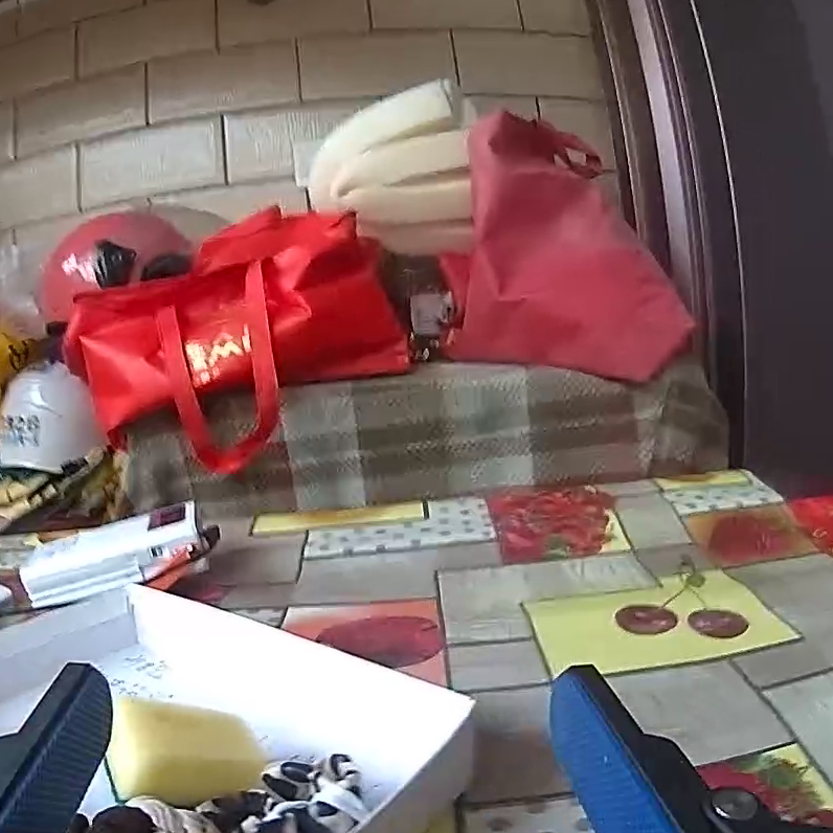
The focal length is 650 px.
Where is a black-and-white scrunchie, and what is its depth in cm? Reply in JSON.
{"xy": [305, 805], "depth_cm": 19.8}
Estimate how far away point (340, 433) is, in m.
0.738
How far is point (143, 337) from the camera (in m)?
0.731
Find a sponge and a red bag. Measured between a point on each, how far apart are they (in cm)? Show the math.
Sponge: pixel (177, 753), depth: about 22.0 cm
Red bag: pixel (282, 299), depth: about 69.4 cm
Offset across the image: about 31.3 cm
Depth offset = 69.4 - 22.0 = 47.4 cm
Total distance = sqrt(offset across the image^2 + depth offset^2) = sqrt(31.3^2 + 47.4^2) = 56.8 cm
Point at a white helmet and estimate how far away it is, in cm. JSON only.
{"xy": [49, 427], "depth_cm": 84.8}
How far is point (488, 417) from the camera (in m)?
0.708
